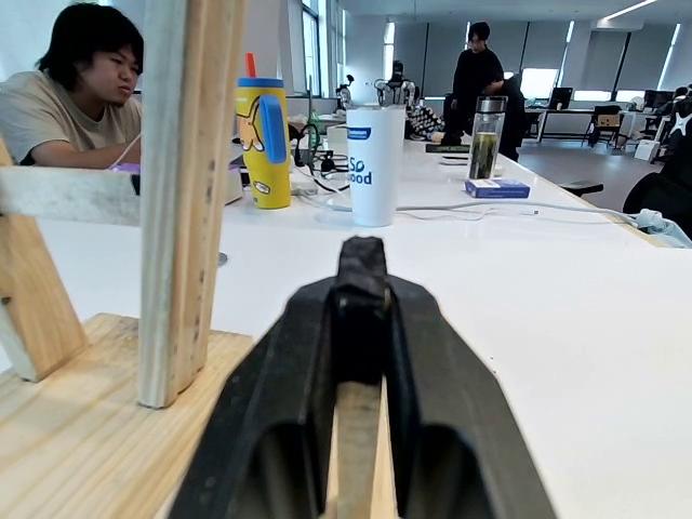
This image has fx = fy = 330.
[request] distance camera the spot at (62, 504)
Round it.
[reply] The camera is 5 inches from the spot at (62, 504).
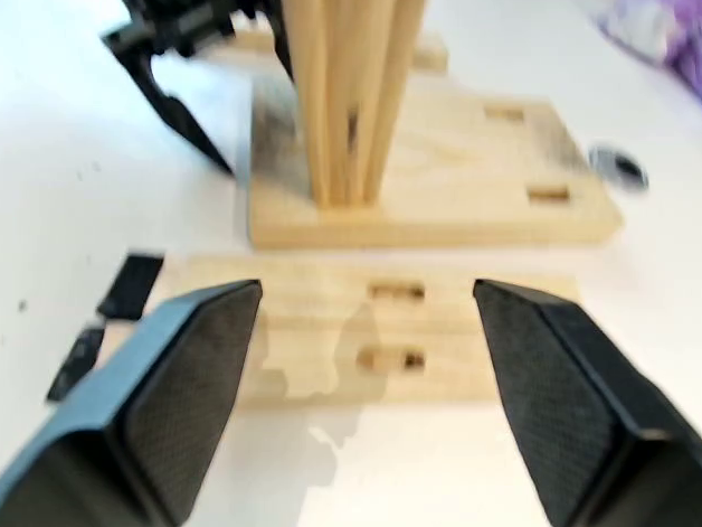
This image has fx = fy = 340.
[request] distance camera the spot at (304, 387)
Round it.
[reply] The camera is 6 inches from the spot at (304, 387).
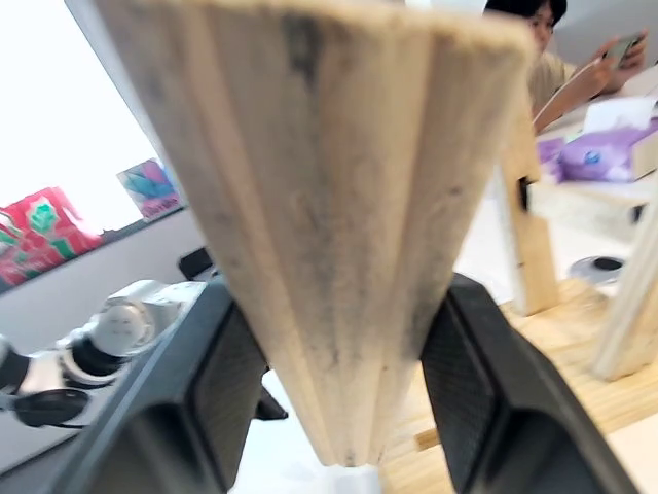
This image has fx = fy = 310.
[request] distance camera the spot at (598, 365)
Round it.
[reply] The camera is 9 inches from the spot at (598, 365).
